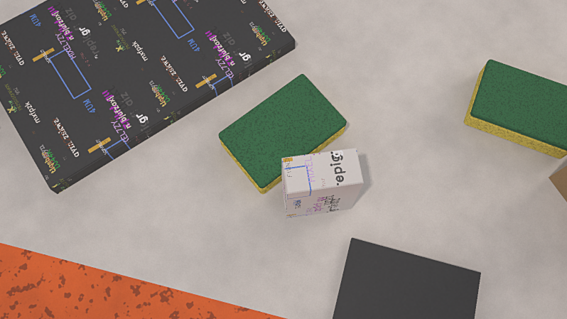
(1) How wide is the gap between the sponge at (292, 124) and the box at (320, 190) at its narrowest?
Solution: 0.5 cm
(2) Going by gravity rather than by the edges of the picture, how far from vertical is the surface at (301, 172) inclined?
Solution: 90 degrees
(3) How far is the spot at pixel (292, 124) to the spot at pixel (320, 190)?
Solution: 8.7 cm
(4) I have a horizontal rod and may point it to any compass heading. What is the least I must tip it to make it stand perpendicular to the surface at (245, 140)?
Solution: 90 degrees
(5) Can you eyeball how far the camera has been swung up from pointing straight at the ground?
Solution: 19 degrees
